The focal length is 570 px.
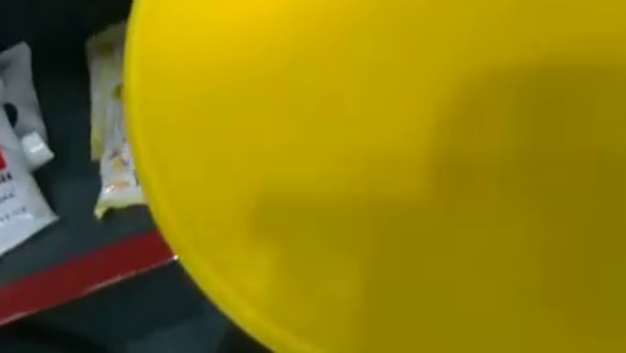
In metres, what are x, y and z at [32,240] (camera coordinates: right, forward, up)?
(-0.271, 0.602, -0.063)

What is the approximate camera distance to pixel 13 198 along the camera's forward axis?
0.602m

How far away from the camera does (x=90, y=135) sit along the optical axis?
2.134 feet

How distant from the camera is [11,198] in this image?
60.2cm

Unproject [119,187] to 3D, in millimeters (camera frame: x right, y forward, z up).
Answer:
(-183, 580, -12)

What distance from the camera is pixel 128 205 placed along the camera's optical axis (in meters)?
0.587

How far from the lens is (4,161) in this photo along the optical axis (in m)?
0.612

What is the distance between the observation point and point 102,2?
694 millimetres

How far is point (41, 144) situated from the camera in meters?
0.629

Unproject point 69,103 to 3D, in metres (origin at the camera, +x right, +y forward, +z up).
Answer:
(-0.268, 0.681, 0.080)

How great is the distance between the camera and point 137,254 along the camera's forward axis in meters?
0.587

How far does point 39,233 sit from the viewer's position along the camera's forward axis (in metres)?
0.604
